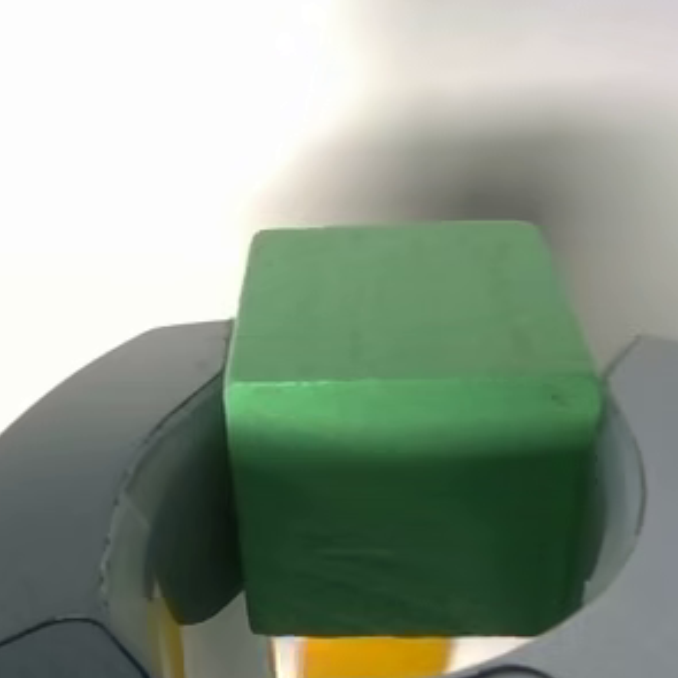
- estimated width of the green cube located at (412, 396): 3.7 cm
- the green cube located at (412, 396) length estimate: 5.3 cm
